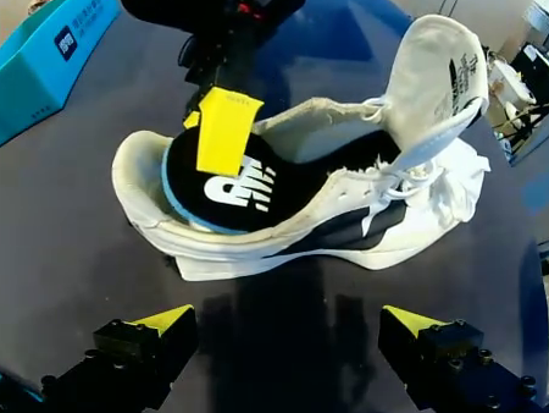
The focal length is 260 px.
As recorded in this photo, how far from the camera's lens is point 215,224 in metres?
0.12

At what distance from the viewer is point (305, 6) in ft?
1.21

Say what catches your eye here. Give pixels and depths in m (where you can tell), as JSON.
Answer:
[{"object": "shoe", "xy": [317, 219]}, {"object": "tongue", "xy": [438, 66]}, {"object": "black insole", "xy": [218, 188], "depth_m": 0.123}]

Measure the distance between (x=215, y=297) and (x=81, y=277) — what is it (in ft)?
0.48

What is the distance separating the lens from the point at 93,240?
212 mm

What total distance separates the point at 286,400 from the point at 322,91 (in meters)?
0.31

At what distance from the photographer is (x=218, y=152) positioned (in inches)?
4.57

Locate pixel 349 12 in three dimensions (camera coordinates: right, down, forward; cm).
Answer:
(13.2, -36.2, 36.6)

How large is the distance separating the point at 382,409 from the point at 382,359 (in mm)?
49

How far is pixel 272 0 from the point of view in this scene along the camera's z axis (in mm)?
107

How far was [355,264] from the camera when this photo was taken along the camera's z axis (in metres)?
0.20

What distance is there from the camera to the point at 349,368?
17.1cm

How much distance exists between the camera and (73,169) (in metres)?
0.24

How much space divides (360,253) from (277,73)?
231mm

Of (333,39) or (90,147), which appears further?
(333,39)

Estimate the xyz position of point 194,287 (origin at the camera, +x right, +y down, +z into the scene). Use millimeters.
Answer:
(-66, 66, 197)

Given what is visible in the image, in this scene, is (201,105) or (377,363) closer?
(201,105)

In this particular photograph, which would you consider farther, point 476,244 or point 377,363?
point 476,244
